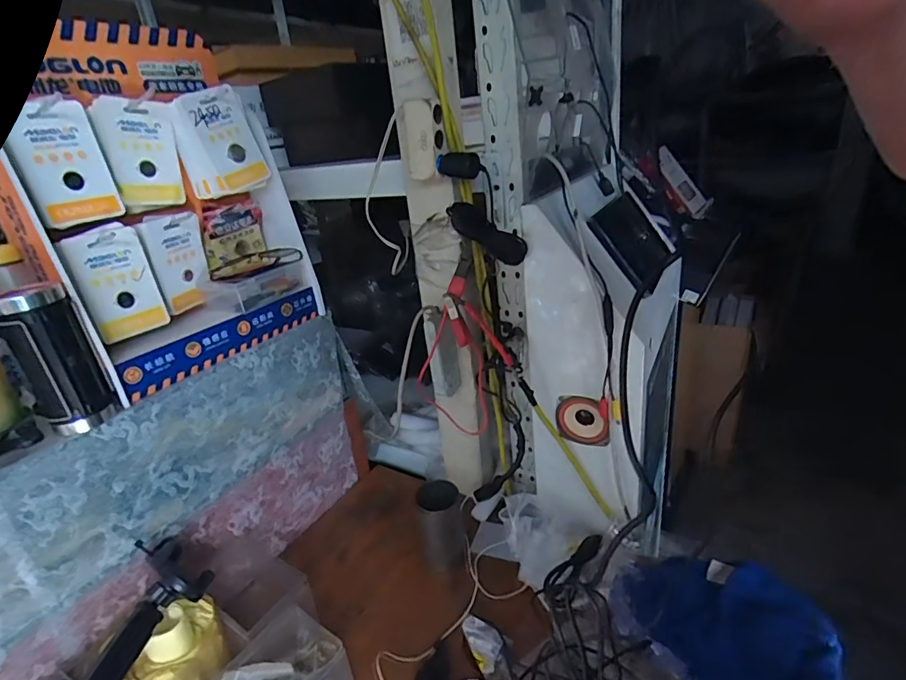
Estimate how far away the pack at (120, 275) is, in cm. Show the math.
Opposite edges: (92, 228), (135, 336)
Actual size ≈ 14.0 cm
Size in pixels = √((135 − 92)² + (336 − 228)²) = 116 px
Focal length ≈ 490 px
Distance = focal length × actual size / size in pixels = 490 × 14.0 / 116 = 59.1 cm
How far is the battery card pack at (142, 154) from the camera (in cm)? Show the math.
Opposite edges: (113, 96), (137, 213)
Actual size ≈ 15.3 cm
Size in pixels = √((137 − 113)² + (213 − 96)²) = 119 px
Distance = focal length × actual size / size in pixels = 490 × 15.3 / 119 = 63.0 cm
